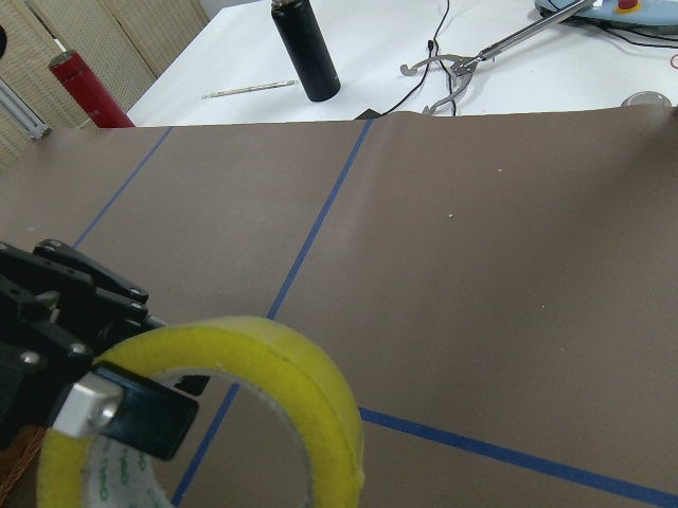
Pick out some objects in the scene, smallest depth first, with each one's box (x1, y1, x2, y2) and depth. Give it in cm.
1. brown woven basket: [0, 427, 44, 506], 49.5 cm
2. black cylindrical bottle: [271, 0, 341, 102], 84.9 cm
3. metal reacher grabber tool: [400, 0, 596, 115], 85.1 cm
4. red cylinder: [49, 50, 135, 128], 95.1 cm

